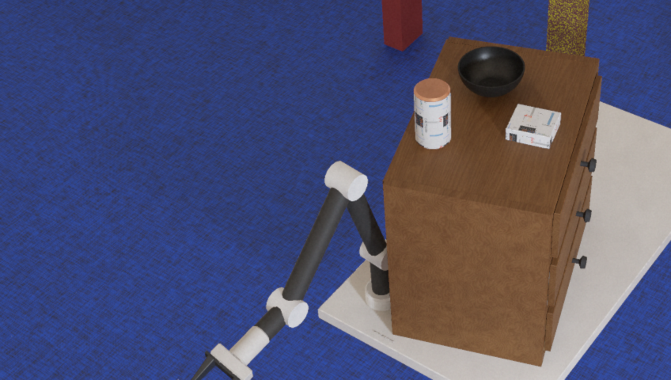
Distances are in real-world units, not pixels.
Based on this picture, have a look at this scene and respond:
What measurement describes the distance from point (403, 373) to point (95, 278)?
0.987 meters

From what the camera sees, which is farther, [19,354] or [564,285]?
[19,354]

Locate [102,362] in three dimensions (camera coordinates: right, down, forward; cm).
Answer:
(-64.8, 48.1, 347.9)

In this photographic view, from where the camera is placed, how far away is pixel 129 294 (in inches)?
144.02

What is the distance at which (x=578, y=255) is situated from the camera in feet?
8.757

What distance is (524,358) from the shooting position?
8.076 ft

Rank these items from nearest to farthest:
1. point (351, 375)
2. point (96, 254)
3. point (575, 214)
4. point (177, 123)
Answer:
point (575, 214), point (351, 375), point (96, 254), point (177, 123)

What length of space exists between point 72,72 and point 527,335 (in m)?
2.517

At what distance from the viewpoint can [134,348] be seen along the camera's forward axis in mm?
3507

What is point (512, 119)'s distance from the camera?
2.318 metres

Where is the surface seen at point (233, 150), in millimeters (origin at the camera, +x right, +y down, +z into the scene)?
(-332, -130, 4084)

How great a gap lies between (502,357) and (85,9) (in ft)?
9.090

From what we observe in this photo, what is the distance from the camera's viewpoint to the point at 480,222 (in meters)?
2.242

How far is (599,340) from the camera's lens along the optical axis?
11.183ft

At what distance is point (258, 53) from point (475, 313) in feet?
7.294

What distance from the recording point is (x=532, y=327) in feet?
7.840

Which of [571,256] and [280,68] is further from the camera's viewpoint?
[280,68]

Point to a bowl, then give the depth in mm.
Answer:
(490,70), 2456 mm
